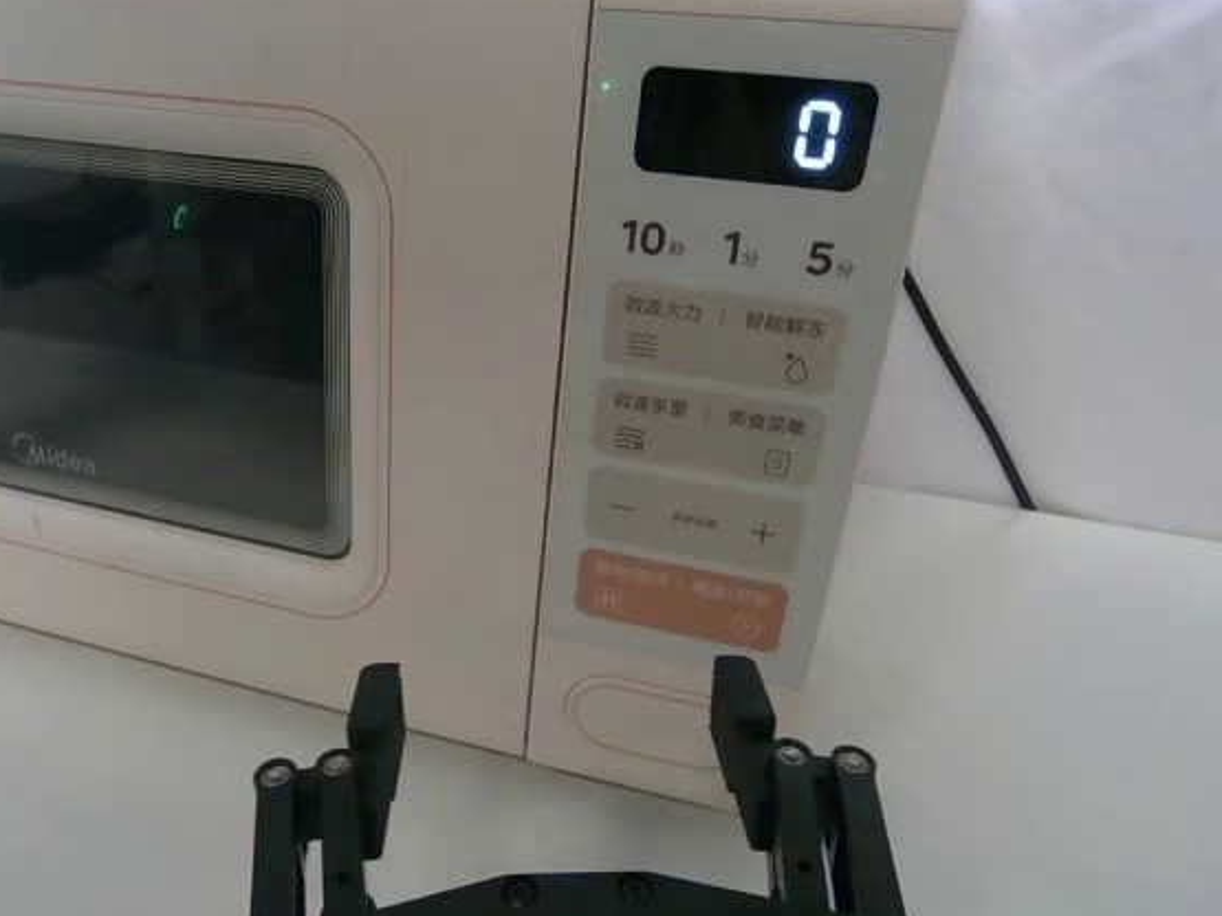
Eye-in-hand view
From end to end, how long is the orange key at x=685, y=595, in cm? Approx. 5.9cm.
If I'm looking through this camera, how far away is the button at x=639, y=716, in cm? Approx. 26.7cm.
